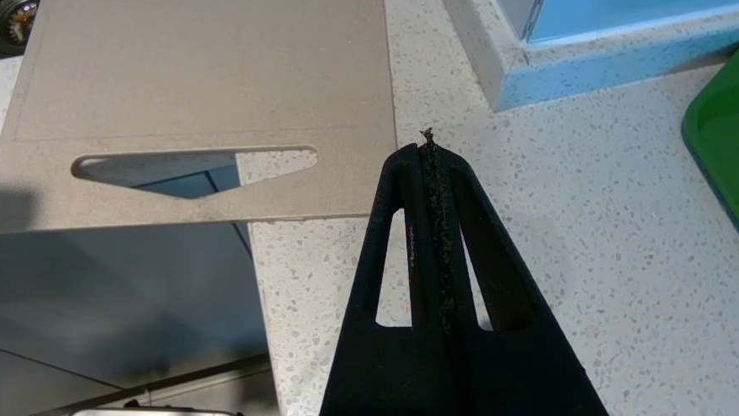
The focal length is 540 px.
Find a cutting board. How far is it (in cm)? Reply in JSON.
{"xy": [209, 39], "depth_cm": 38.7}
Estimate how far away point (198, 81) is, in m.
0.371
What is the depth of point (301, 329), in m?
0.297
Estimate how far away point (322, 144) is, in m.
0.350
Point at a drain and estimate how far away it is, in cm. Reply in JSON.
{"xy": [12, 13], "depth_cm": 70.3}
